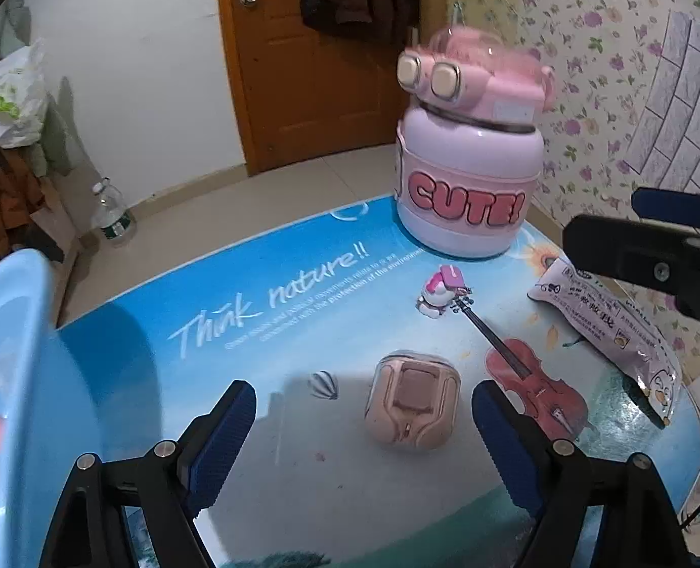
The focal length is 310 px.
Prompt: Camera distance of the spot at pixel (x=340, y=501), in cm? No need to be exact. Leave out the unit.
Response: 12

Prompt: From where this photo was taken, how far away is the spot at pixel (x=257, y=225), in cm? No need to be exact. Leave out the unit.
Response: 117

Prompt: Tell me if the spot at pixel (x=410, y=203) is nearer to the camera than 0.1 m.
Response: no

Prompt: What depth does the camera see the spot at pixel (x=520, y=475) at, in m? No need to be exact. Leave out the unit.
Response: 0.06

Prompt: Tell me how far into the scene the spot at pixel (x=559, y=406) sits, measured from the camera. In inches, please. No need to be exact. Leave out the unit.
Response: 5

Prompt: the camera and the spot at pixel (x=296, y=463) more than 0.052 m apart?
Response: yes

